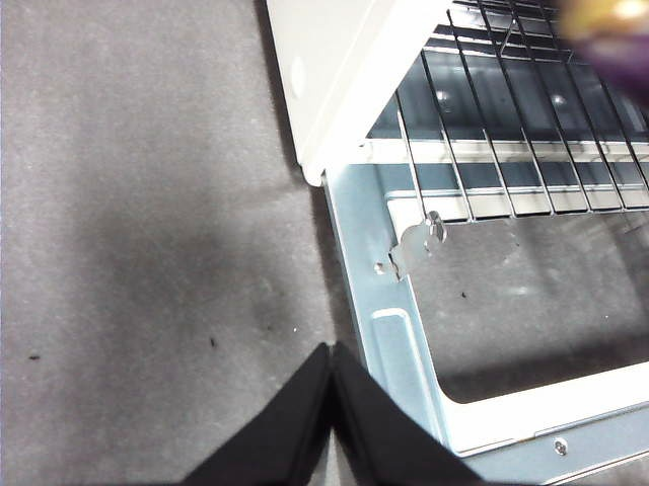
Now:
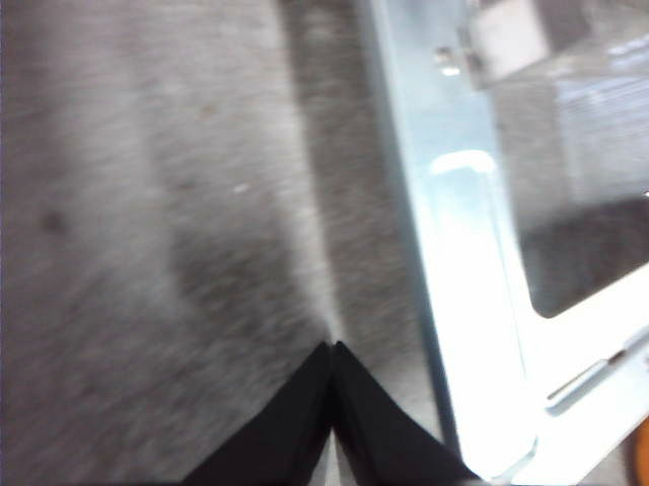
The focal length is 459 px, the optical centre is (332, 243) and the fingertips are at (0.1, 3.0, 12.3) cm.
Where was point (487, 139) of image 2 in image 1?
[405, 302]
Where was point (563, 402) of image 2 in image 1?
[474, 456]
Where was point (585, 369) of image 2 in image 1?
[495, 441]
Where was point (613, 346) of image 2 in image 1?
[520, 432]
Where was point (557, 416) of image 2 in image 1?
[468, 462]
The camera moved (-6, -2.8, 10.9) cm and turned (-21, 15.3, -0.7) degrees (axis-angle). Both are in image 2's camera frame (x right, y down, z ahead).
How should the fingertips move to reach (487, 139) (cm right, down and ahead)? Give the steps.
Same point in image 1: (405, 302)
Lens distortion: small
Without the rotation = (405, 302) rotated by (21, -15.3, 0.7) degrees = (281, 131)
Shift in x = 281 - 487 = -206 px
Pixels from centre = 281 - 332 = -51 px
Depth = (focal length × move right - pixels from centre × move ahead) / shift = (459 × (-6) - (-51) × 10.9) / (-206) = (-2754 - (-555.9)) / (-206) = -2198.1 / (-206) = 10.7 cm
Right of the camera = (x - centre x) × depth / focal length = (487 - 332) × 10.7 / 459 = 3.6 cm
Down from the camera = (y - centre y) × depth / focal length = (139 - 243) × 10.7 / 459 = -2.4 cm
Offset = (right, down, depth) - fingertips = (3.6, -2.4, 10.7) - (0.1, 3.0, 12.3) = (3.5, -5.4, -1.6) cm
Between the fingers? no
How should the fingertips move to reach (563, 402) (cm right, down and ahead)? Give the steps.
Same point in image 1: (474, 456)
Lens distortion: small
Without the rotation = (474, 456) rotated by (21, -15.3, 0.7) degrees = (338, 270)
Shift in x = 338 - 563 = -225 px
Pixels from centre = 338 - 332 = 6 px
Depth = (focal length × move right - pixels from centre × move ahead) / shift = (459 × (-6) - 6 × 10.9) / (-225) = (-2754 - 65.4) / (-225) = -2819.4 / (-225) = 12.5 cm
Right of the camera = (x - centre x) × depth / focal length = (563 - 332) × 12.5 / 459 = 6.3 cm
Down from the camera = (y - centre y) × depth / focal length = (402 - 243) × 12.5 / 459 = 4.3 cm
Offset = (right, down, depth) - fingertips = (6.3, 4.3, 12.5) - (0.1, 3.0, 12.3) = (6.2, 1.3, 0.2) cm
Between the fingers? no
